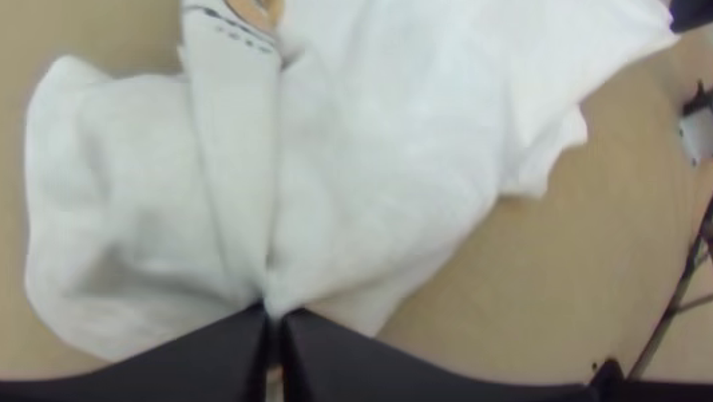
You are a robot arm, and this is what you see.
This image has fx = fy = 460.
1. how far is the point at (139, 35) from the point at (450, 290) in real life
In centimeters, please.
About 25.8 cm.
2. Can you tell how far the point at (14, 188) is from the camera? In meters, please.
Around 0.211 m.
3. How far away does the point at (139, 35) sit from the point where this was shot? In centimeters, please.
Roughly 25.6 cm from the viewpoint.
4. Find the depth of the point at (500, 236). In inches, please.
Roughly 12.5 in from the viewpoint.
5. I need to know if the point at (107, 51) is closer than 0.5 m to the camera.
Yes.
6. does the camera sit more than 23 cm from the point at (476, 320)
Yes.
